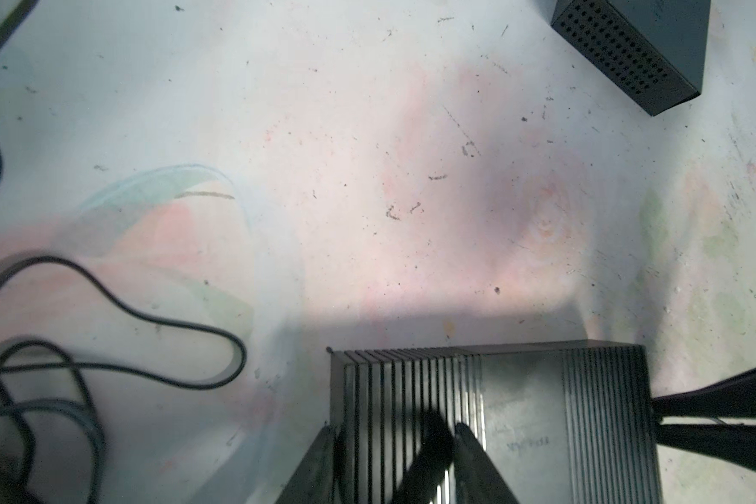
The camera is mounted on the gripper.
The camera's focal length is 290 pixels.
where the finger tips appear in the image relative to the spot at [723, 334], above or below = below
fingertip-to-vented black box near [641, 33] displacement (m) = right 0.149 / up 0.129 / forward 0.147
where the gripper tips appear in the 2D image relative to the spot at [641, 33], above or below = below
